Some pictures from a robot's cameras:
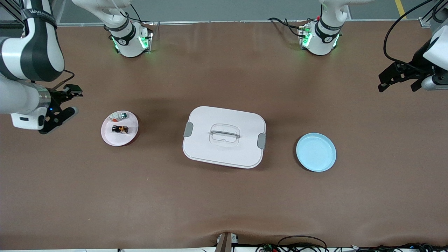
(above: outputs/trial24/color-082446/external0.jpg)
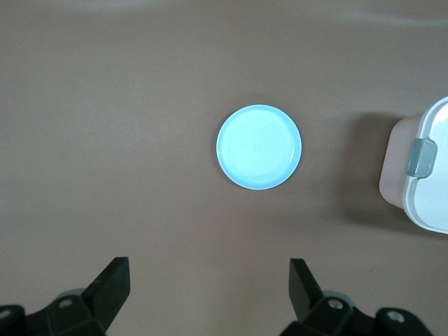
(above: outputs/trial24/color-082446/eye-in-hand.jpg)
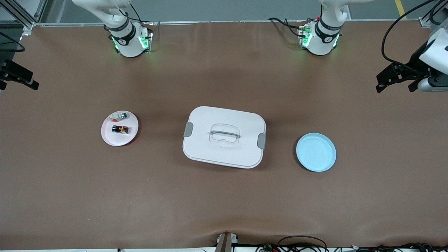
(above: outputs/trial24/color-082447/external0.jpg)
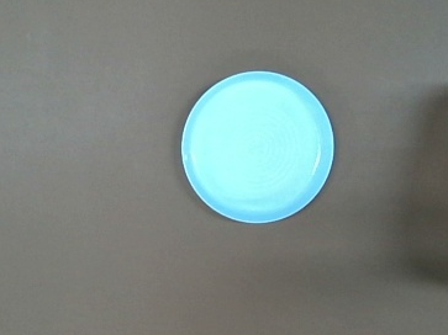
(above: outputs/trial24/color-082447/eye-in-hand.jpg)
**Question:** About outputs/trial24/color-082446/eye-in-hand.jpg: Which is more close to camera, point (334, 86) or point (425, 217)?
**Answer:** point (425, 217)

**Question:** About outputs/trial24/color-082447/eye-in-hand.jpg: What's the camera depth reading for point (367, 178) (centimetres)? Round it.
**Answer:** 62

